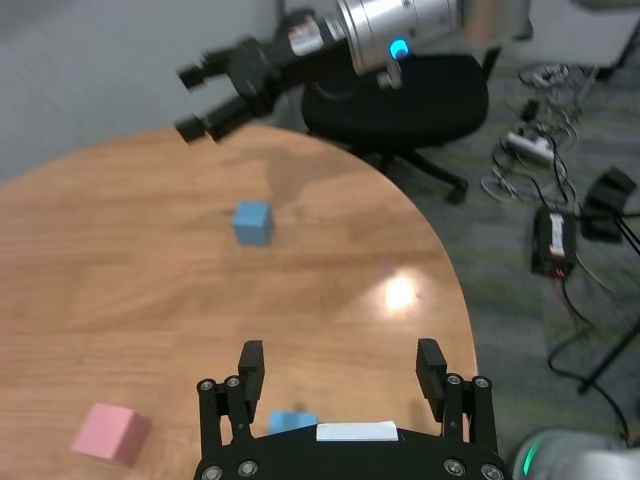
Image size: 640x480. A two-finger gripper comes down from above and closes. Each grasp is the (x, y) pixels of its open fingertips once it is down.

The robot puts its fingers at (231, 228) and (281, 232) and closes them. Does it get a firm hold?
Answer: Yes

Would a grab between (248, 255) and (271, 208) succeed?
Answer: Yes

